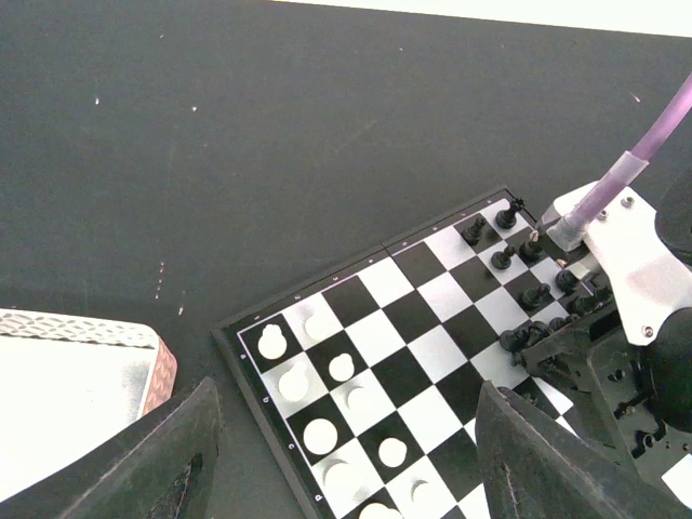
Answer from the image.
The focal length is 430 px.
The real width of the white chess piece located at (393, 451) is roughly 1.6 centimeters.
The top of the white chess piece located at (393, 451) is 2.0 centimeters above the table.
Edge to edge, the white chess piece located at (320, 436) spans 1.9 centimeters.
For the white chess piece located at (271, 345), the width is 1.7 centimeters.
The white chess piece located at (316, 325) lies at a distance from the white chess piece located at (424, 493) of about 12.0 centimeters.
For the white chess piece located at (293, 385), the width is 1.9 centimeters.
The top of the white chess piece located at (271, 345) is 4.1 centimeters above the table.
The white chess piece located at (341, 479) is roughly 2.1 centimeters across.
